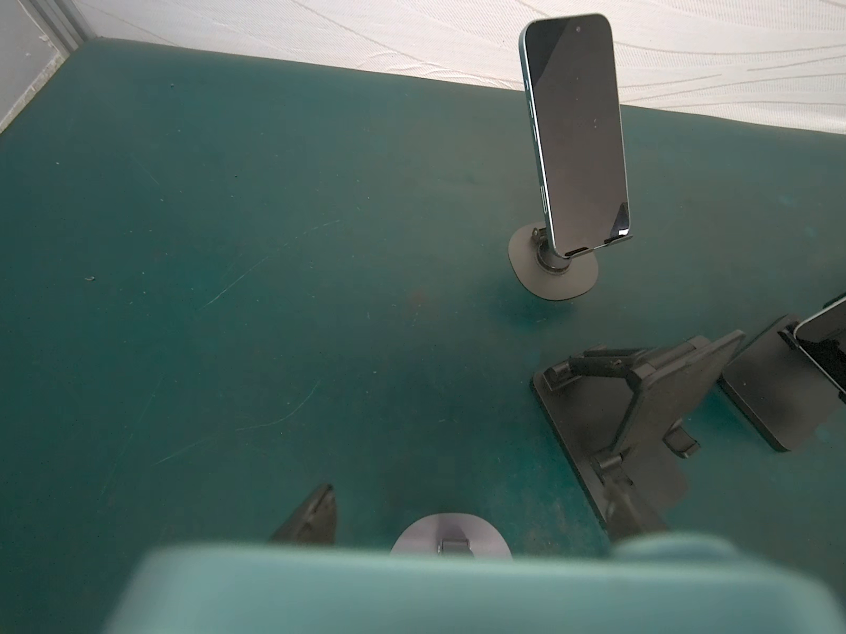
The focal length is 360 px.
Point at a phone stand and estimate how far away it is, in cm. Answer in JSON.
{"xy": [558, 278], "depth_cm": 32.7}
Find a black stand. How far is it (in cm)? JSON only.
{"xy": [776, 386], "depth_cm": 29.0}
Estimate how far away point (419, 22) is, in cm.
41.4
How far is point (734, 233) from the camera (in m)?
0.377
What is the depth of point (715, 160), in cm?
42.9
